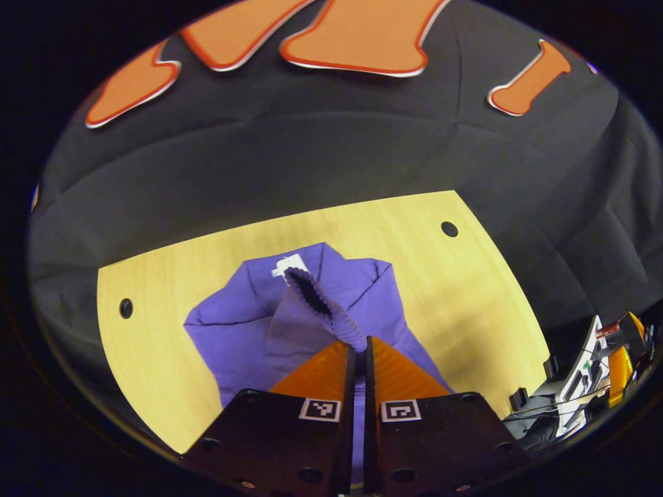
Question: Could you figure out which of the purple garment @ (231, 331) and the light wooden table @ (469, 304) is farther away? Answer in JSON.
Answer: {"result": "light wooden table"}

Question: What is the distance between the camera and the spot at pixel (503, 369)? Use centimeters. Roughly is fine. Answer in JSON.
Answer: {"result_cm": 35}

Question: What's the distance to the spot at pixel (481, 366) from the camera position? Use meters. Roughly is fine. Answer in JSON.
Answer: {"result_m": 0.36}

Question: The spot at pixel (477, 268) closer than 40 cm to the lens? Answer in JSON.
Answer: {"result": false}

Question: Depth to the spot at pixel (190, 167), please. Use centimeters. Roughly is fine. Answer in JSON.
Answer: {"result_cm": 24}

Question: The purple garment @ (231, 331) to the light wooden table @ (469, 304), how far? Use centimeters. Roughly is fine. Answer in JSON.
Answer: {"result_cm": 54}

